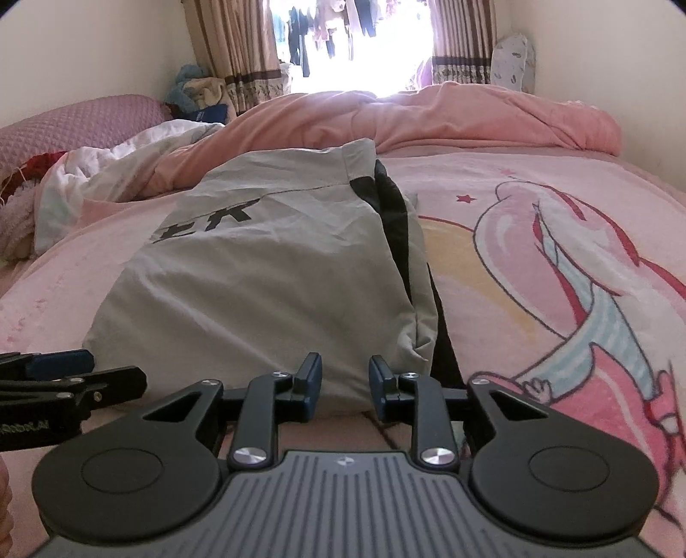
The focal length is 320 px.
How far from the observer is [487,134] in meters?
0.671

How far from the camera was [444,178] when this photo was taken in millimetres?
420

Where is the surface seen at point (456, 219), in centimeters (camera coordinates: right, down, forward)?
(11.4, -7.6, 31.8)

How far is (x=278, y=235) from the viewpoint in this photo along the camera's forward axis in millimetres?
241

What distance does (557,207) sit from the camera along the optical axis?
32.9 cm

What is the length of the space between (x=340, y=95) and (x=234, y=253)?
69.1 cm

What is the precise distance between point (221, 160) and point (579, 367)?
79.8 cm

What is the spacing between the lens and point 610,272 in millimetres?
218

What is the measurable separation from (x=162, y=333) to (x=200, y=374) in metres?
0.046

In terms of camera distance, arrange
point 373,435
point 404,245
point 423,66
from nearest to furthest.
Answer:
point 373,435 < point 404,245 < point 423,66

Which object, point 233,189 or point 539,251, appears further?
point 233,189

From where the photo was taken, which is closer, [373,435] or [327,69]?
[373,435]

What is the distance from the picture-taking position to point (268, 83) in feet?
6.244

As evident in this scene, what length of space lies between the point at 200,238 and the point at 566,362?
0.941ft

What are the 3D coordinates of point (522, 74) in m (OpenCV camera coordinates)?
(1.181, -1.474, 1.562)

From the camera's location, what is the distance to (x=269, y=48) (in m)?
1.778

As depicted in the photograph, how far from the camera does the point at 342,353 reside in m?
0.180

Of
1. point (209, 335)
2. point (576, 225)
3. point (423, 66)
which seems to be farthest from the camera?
point (423, 66)

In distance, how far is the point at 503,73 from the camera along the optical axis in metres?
1.662

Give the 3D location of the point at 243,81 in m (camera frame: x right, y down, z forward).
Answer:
(-0.756, -1.522, 1.873)

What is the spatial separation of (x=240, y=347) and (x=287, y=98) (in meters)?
0.767

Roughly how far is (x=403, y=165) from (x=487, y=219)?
0.228 metres

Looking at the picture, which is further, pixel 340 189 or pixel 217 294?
pixel 340 189
